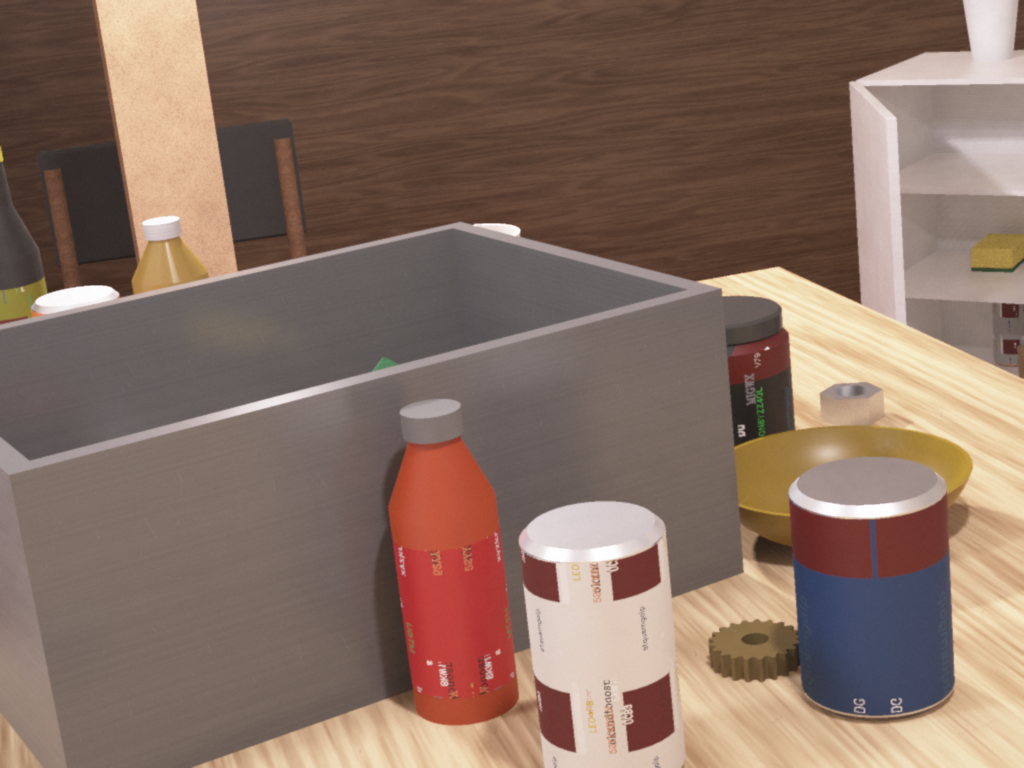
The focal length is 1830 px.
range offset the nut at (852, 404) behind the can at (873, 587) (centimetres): 42.9
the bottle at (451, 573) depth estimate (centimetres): 89.0
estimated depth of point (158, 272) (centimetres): 147.7
